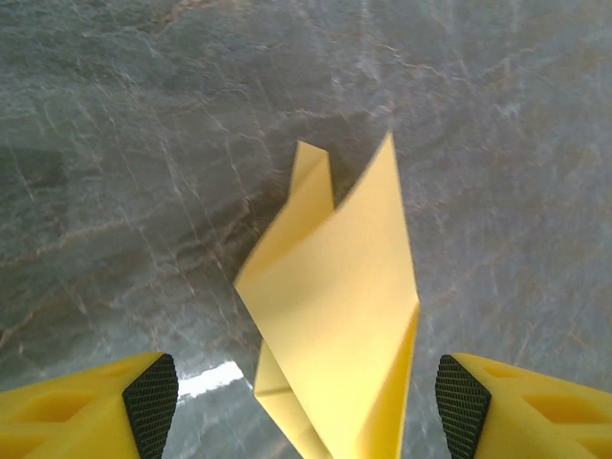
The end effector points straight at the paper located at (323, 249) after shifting 0.5 centimetres to the right and 1.7 centimetres up.
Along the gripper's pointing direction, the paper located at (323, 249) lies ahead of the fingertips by 3.1 centimetres.
